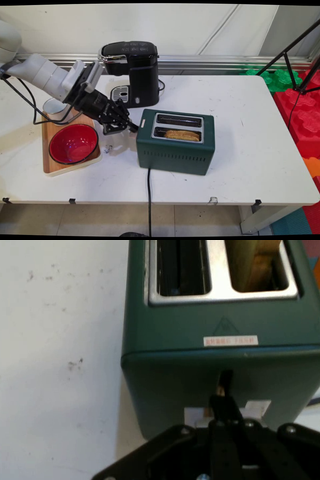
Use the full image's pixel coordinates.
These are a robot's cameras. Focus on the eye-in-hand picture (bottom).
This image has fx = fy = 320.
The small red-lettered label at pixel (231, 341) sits 7.2 inches from the camera.
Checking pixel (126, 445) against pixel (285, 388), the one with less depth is pixel (285, 388).
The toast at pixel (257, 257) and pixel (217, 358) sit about 3.3 inches from each other.
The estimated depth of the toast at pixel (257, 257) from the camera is 8.5 inches.
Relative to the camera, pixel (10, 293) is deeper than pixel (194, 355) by 9.8 inches.
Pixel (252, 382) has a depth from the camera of 7.8 inches.
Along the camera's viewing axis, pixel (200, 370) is 7.4 inches out.
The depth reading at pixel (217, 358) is 7.1 inches.
